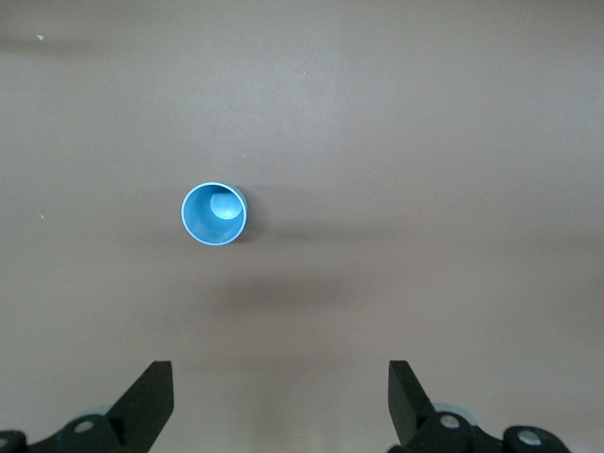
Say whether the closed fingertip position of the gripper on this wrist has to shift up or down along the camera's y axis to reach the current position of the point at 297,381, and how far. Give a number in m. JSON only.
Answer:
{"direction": "down", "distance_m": 0.197}

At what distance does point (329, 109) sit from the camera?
525 millimetres

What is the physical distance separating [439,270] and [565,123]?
11.50 inches

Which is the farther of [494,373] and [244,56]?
[494,373]

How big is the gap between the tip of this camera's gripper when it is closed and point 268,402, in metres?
0.527

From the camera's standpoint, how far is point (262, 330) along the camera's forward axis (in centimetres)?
60.0

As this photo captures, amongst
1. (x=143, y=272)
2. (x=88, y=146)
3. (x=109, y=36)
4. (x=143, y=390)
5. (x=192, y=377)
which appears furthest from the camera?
(x=192, y=377)

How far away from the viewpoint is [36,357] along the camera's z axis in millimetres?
586

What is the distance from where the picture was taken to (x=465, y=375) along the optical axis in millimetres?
645

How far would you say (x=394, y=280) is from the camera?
59.3 centimetres

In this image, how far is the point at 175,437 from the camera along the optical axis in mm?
638

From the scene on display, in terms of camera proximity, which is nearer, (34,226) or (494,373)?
(34,226)

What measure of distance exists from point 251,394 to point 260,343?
3.83 inches

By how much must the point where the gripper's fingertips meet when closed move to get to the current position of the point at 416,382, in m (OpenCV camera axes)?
(0.050, -0.008, -0.035)

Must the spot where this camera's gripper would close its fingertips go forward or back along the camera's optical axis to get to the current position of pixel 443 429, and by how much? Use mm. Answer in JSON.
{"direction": "back", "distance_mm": 65}

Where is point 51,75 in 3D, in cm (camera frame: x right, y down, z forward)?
(-34.4, -21.0, 49.2)

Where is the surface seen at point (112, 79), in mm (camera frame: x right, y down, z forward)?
(-264, -207, 498)

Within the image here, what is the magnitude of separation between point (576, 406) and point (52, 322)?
927 millimetres

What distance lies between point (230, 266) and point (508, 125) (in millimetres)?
473

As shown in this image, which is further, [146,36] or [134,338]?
[134,338]

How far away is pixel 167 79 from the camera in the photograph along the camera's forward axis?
1.647 feet

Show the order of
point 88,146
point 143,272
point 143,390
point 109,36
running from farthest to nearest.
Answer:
point 143,272 → point 88,146 → point 109,36 → point 143,390

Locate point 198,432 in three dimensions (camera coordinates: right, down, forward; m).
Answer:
(-0.187, 0.356, 0.638)

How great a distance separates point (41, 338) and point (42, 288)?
87 millimetres

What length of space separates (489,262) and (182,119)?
0.526 metres

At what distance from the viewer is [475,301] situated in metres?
0.612

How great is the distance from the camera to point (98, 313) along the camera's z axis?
0.576 meters
